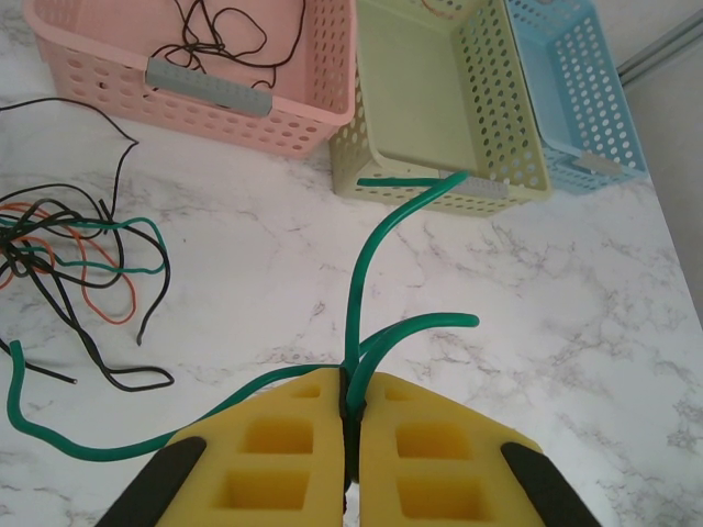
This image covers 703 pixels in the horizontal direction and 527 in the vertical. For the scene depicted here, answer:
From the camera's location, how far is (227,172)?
0.355 meters

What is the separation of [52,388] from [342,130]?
11.34 inches

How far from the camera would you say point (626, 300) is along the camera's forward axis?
0.575 m

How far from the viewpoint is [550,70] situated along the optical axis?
65.8cm

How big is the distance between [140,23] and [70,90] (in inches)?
3.99

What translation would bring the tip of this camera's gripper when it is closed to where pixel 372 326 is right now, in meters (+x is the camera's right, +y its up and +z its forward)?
(0.019, -0.026, 0.281)

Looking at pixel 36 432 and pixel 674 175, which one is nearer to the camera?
pixel 36 432

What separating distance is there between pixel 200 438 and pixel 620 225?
70.7 cm

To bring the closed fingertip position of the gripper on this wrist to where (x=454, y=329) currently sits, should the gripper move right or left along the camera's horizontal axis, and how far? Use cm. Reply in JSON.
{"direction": "right", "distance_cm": 10.1}

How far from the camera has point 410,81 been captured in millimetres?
492

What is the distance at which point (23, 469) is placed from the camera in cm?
24.0

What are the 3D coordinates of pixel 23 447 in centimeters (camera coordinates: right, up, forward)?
(-18.7, -10.6, 24.3)

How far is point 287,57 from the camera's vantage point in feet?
1.349

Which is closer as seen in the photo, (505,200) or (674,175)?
(505,200)

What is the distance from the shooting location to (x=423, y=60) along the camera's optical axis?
0.516m

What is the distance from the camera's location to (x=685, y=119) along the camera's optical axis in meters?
0.742

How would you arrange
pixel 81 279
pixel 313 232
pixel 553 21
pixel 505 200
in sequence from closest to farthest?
pixel 81 279 → pixel 313 232 → pixel 505 200 → pixel 553 21

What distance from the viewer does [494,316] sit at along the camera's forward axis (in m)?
0.449

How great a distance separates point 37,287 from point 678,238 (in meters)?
0.908

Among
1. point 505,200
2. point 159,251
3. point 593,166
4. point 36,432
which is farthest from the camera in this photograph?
point 593,166

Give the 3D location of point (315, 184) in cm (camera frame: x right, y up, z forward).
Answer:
(-3.1, 7.1, 39.2)

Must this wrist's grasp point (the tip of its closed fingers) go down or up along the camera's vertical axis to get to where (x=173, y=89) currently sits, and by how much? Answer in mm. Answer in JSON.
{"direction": "up", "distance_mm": 141}

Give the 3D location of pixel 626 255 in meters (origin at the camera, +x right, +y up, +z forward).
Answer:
(0.397, 0.011, 0.609)

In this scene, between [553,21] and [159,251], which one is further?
[553,21]

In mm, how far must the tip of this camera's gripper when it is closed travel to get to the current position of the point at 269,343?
244

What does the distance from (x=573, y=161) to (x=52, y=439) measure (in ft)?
1.719

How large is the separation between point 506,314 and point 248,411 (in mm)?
431
